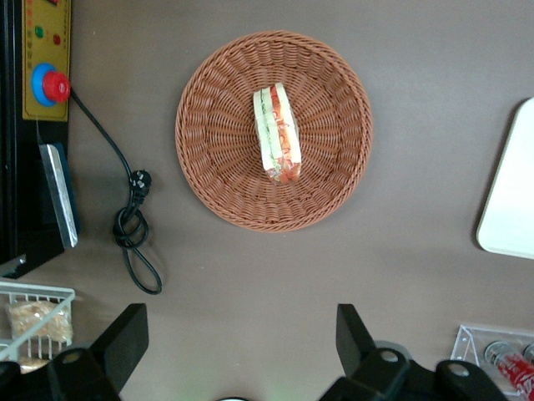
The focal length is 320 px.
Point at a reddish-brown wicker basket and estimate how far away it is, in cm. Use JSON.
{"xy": [218, 146], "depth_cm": 52.7}
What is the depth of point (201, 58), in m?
0.509
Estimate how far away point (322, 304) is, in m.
0.603
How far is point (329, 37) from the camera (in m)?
0.501
